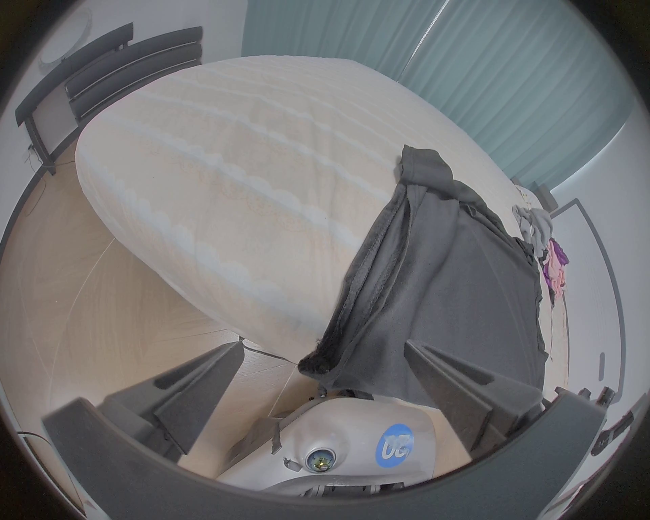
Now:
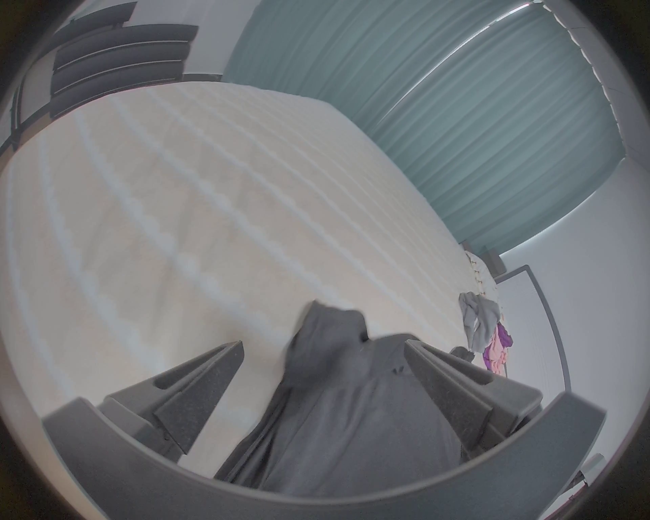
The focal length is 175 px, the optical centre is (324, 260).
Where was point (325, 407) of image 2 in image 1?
[431, 204]
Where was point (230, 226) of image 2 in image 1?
[339, 116]
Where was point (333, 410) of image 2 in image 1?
[437, 208]
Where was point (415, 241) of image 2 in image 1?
[463, 154]
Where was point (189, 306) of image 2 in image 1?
[333, 140]
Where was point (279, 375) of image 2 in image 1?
[396, 182]
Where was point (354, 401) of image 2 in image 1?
[448, 209]
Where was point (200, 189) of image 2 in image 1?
[311, 100]
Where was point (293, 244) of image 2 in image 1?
[378, 129]
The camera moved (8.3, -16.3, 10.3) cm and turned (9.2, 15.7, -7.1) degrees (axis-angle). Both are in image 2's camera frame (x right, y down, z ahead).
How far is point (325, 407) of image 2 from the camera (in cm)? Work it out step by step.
Same point in image 1: (431, 204)
Lens distortion: too large to triangulate
Estimated depth ≈ 13.7 cm
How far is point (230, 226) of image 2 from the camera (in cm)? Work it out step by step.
Same point in image 1: (339, 116)
Lens distortion: too large to triangulate
Estimated depth ≈ 17.7 cm
